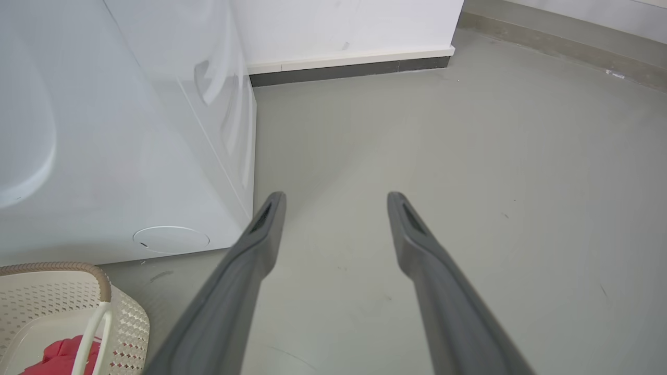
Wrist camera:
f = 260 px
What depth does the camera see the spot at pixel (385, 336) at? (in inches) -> Around 16.5 in
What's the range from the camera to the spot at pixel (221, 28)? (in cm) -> Around 50.9 cm
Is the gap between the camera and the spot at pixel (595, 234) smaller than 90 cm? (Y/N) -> Y
